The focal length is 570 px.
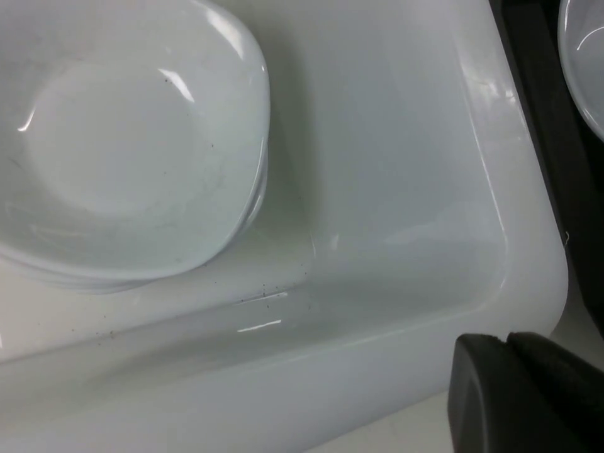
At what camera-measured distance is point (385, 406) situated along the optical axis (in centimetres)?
15.5

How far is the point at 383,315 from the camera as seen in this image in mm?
179

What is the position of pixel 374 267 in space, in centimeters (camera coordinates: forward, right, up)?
(24.5, 3.1, -1.8)

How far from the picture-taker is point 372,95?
22.3 cm

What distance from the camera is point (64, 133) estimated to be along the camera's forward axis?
0.771ft

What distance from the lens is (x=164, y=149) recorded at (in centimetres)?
24.3

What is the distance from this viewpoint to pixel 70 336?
267 mm

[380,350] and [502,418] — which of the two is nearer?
[502,418]

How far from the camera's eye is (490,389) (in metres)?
0.097

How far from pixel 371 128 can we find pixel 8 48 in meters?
0.148

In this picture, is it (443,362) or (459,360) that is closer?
(459,360)

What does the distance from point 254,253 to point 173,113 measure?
3.40 inches

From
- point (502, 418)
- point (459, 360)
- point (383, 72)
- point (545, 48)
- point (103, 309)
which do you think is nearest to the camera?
point (502, 418)

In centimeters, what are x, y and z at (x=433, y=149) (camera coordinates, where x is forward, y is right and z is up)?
(19.5, 4.4, 2.6)

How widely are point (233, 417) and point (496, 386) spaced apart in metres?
0.072

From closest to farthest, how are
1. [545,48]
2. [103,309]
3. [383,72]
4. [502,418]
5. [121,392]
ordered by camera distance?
[502,418]
[121,392]
[383,72]
[103,309]
[545,48]

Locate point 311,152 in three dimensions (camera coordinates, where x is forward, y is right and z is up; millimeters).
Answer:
(285, 5, 37)

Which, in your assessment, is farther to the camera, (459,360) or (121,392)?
(121,392)

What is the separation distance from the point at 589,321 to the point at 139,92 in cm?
28.2

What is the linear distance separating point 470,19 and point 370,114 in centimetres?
5.7

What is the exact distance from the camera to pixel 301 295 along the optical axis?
0.932ft

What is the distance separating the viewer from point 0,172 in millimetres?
221
